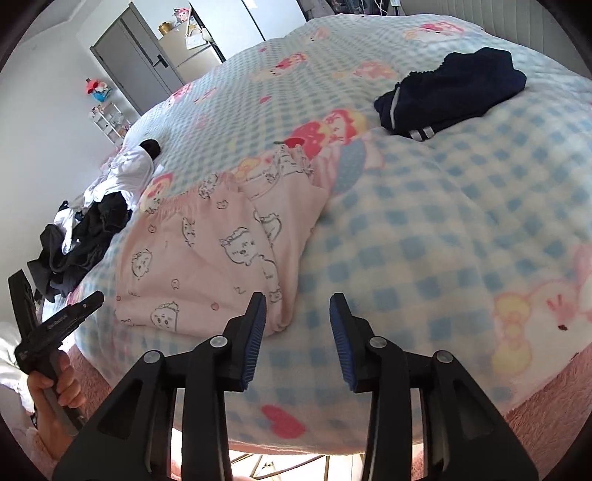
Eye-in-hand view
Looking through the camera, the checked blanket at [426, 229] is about 0.136 meters away.
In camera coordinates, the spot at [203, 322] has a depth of 0.176 meters.
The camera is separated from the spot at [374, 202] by 0.163 meters.
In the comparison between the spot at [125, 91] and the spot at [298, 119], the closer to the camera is the spot at [298, 119].
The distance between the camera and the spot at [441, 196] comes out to 0.147 meters.
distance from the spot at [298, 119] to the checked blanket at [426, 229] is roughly 0.294 meters
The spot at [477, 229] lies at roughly 0.127 meters from the camera.
